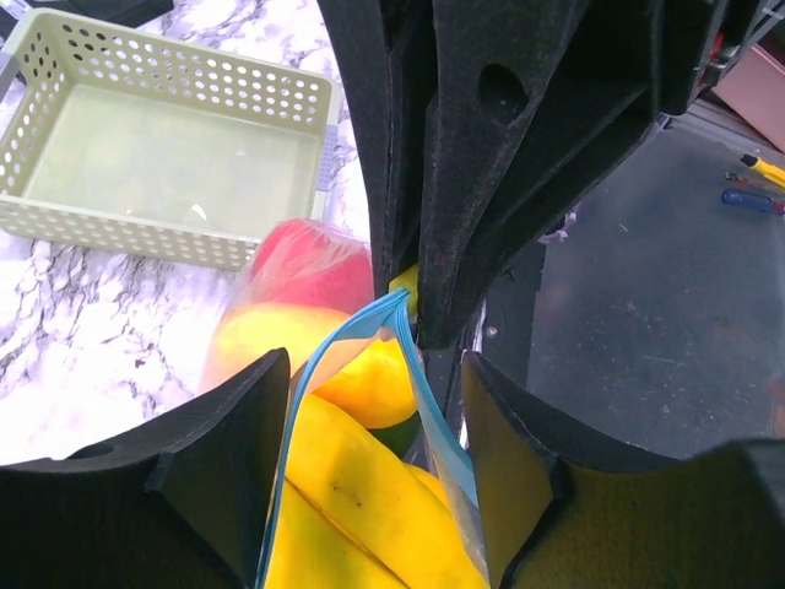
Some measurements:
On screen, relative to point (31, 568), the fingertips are higher.
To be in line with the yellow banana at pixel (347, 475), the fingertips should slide 0.013 metres left.
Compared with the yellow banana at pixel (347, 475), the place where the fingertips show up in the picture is higher.
